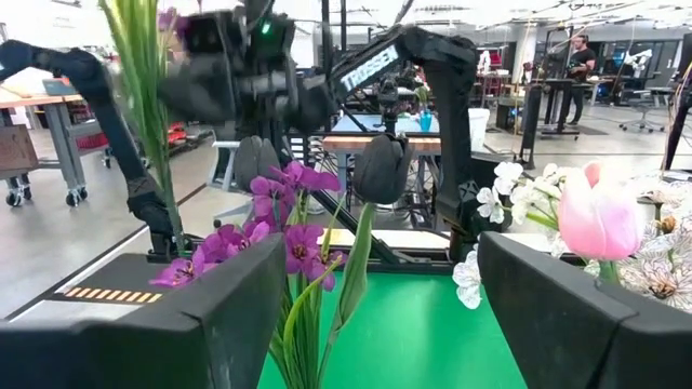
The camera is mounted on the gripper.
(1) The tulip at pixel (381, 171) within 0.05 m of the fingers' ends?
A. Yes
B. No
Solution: B
